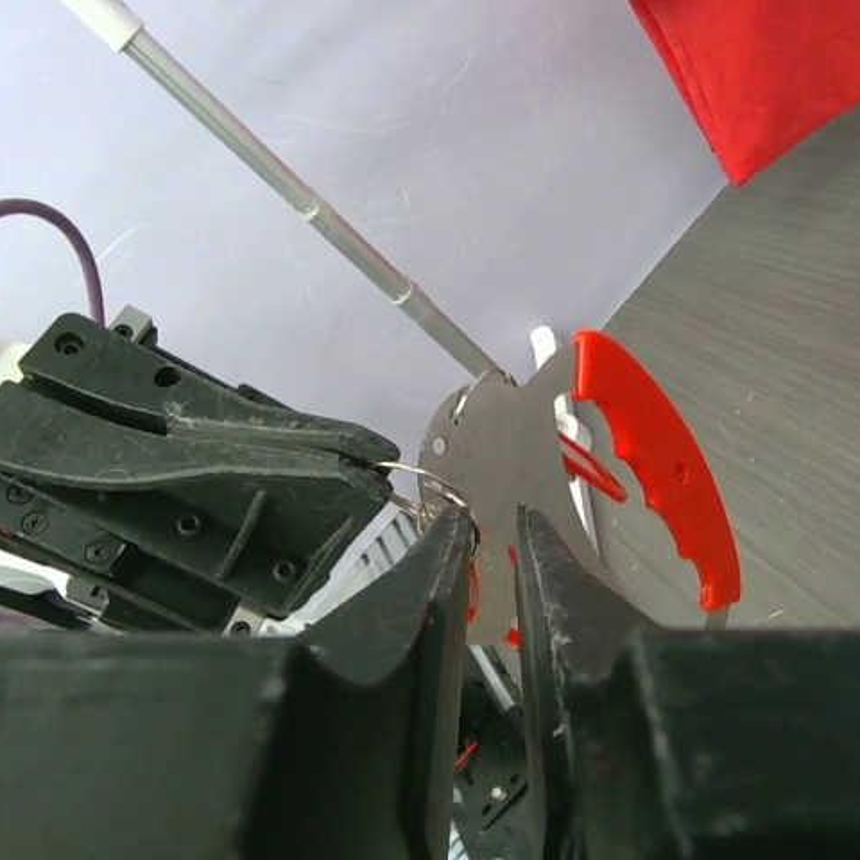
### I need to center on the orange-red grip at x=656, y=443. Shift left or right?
Right for the orange-red grip at x=656, y=443.

